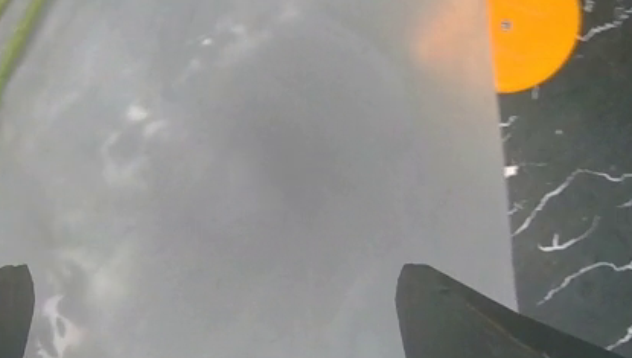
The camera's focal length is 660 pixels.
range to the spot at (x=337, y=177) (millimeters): 303
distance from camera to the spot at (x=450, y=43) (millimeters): 295
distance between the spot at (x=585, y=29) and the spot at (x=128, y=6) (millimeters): 198
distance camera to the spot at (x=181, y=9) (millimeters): 292
